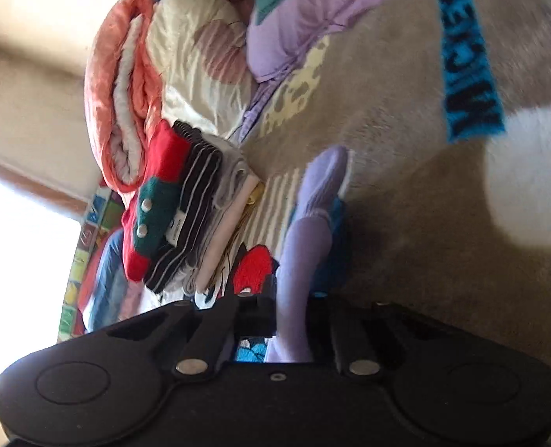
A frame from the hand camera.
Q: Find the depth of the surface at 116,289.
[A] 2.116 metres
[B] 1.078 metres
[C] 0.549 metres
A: [B]
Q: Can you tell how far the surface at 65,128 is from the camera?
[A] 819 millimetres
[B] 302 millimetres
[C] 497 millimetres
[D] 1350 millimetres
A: [D]
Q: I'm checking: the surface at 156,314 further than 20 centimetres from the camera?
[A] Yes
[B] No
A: [B]
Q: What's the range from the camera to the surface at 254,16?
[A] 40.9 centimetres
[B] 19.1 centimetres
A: [A]
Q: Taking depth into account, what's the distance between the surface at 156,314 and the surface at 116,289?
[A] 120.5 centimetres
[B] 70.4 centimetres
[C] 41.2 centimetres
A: [A]
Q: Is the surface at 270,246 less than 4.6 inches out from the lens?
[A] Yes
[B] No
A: [B]
